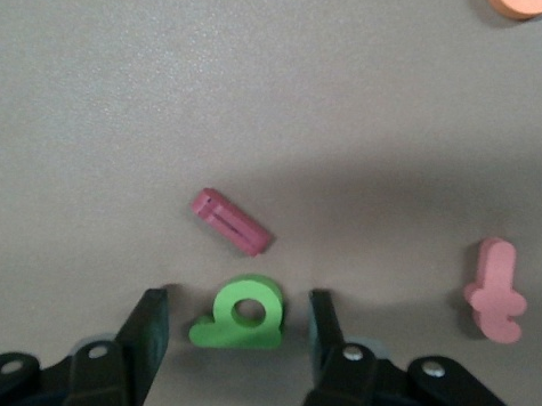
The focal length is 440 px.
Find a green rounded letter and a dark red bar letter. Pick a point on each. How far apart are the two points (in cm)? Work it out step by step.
Green rounded letter: pixel (245, 315), depth ≈ 15.8 cm
Dark red bar letter: pixel (231, 220), depth ≈ 14.9 cm
Difference across the image ≈ 3.6 cm
Depth difference = 15.8 − 14.9 = 0.9 cm
Total distance = √(difference across the image² + depth difference²) = √(3.6² + 0.9²) = 3.7 cm
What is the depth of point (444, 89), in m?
0.147
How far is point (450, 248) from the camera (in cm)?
15.0
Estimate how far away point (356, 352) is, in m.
0.113
